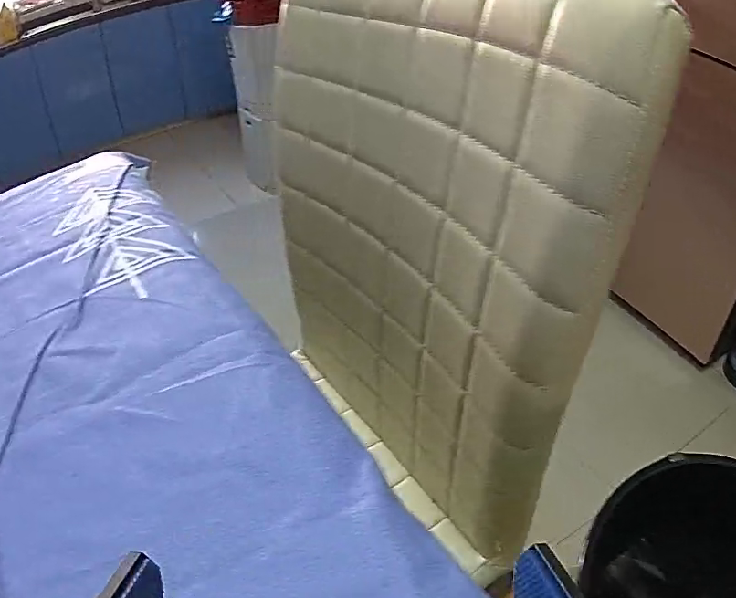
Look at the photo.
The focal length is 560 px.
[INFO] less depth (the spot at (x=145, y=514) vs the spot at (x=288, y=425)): the spot at (x=145, y=514)
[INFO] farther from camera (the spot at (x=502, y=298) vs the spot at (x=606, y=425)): the spot at (x=606, y=425)
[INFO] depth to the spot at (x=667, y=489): 32 centimetres
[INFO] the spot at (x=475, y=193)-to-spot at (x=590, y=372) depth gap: 98 centimetres
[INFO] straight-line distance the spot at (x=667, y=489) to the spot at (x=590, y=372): 109 centimetres
